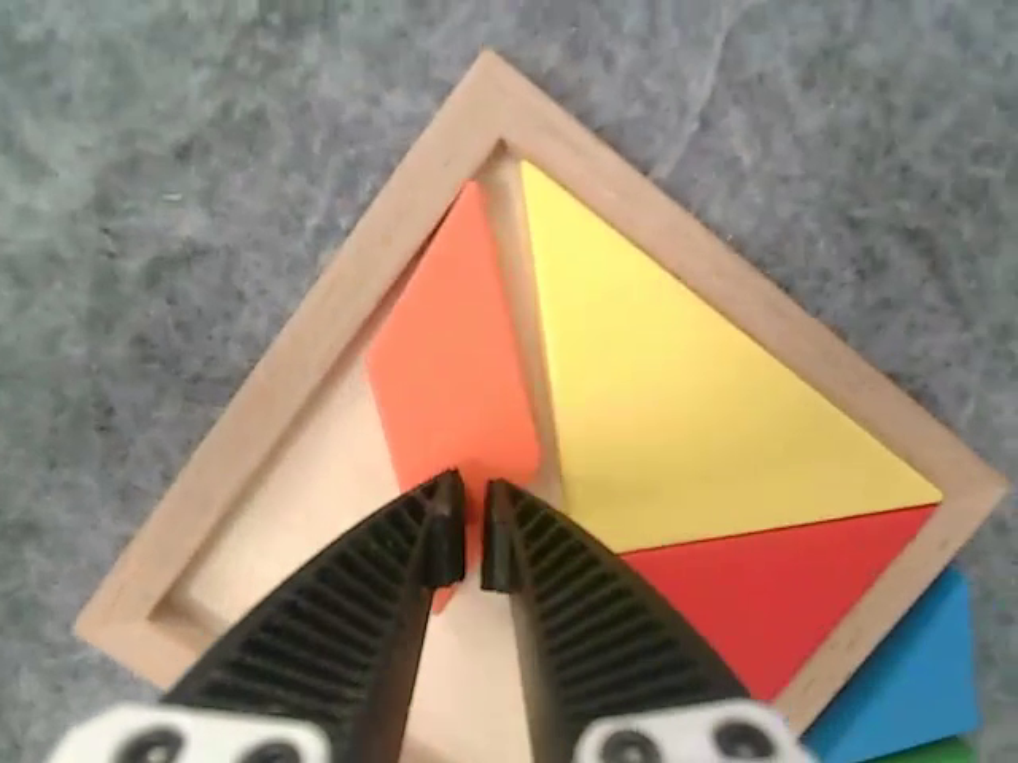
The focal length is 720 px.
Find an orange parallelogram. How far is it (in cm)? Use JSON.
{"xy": [452, 382], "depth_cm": 13.1}
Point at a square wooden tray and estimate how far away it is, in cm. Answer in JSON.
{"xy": [304, 374], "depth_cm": 13.0}
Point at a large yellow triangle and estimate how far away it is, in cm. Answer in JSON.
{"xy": [668, 398], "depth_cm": 13.2}
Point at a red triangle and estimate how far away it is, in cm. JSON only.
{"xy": [780, 588], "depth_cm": 13.9}
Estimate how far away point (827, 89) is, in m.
0.13
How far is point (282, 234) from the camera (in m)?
0.13
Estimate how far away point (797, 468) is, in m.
0.14
